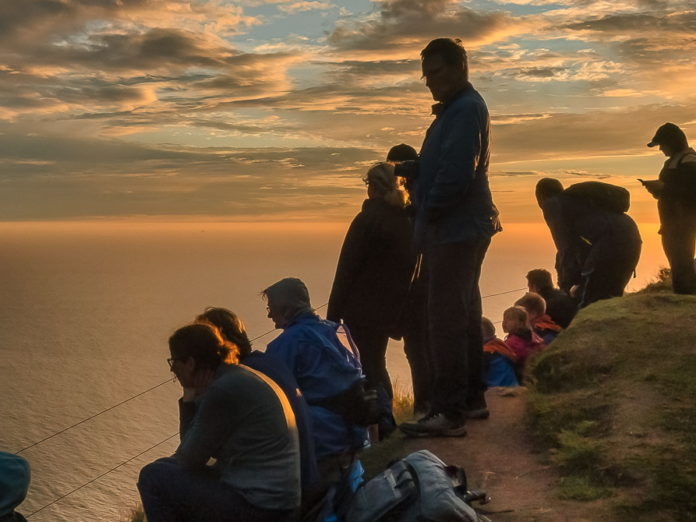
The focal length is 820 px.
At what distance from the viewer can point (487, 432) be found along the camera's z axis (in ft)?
21.6

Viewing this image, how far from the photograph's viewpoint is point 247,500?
4.85 metres

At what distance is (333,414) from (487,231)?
1.72 metres

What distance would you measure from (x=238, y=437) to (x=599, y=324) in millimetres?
4596

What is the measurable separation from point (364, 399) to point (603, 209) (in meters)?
4.91

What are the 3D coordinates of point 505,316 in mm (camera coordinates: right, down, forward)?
(1672, 598, 8827)

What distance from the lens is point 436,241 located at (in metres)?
5.90

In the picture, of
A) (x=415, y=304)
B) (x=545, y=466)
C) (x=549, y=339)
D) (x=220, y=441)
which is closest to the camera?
(x=220, y=441)

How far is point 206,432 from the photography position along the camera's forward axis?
4.79m

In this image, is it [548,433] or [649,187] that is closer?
[548,433]

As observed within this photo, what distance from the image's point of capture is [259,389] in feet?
15.6

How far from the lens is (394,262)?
674cm

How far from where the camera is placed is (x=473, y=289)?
6.04m

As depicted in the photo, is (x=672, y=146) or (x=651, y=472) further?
(x=672, y=146)

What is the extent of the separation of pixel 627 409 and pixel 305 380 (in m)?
2.54

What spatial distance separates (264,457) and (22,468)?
135 cm

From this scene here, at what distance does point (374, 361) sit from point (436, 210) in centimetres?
174

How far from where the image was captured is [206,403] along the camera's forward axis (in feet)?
15.6

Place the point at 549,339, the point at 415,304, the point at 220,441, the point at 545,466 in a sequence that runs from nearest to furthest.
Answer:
the point at 220,441, the point at 545,466, the point at 415,304, the point at 549,339

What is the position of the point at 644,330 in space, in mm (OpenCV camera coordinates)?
(2795, 661, 7844)

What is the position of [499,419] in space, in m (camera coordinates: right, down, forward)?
(1.26, 1.32, 6.89)

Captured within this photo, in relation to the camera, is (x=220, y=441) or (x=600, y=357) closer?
(x=220, y=441)

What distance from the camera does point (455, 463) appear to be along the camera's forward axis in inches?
236
